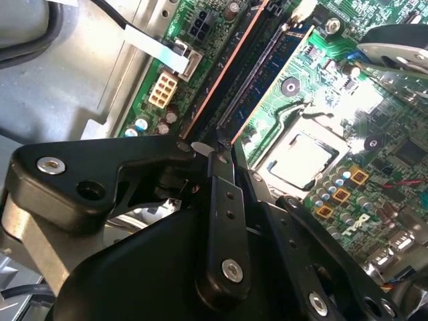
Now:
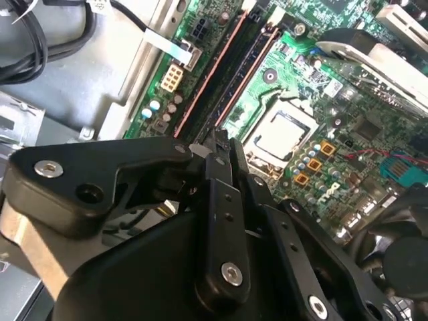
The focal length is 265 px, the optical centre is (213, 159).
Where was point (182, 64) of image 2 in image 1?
[175, 72]
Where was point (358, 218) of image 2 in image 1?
[389, 254]
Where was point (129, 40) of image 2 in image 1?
[106, 40]
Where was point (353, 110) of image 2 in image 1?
[394, 128]
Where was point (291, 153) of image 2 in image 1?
[314, 181]
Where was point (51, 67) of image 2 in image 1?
[9, 74]
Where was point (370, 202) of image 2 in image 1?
[407, 237]
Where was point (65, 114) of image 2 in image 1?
[32, 132]
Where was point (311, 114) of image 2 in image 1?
[340, 134]
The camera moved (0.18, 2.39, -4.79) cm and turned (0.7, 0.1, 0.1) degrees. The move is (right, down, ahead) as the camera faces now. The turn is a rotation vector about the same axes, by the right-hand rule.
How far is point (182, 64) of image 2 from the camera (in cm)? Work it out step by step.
Same point in image 1: (175, 72)
Lens distortion: small
Without the rotation = (175, 72) rotated by (-0.7, -0.1, -0.1) degrees = (175, 76)
Shift in y = 76 - 64 = 12 px
Pixels from centre = 76 - 159 = -83 px
Depth = (focal length * move down - pixels from centre * move ahead) / shift = (265 * 2.39 - (-83) * (-4.79)) / 12 = (633.35 - 397.57) / 12 = 235.78 / 12 = 19.6 cm
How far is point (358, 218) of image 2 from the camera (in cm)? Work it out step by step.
Same point in image 1: (389, 254)
Lens distortion: small
Without the rotation = (389, 254) rotated by (-0.7, -0.1, -0.1) degrees = (389, 257)
Shift in y = 257 - 218 = 39 px
Pixels from centre = 257 - 159 = 98 px
Depth = (focal length * move down - pixels from centre * move ahead) / shift = (265 * 2.39 - 98 * (-4.79)) / 39 = (633.35 - (-469.42)) / 39 = 1102.77 / 39 = 28.3 cm
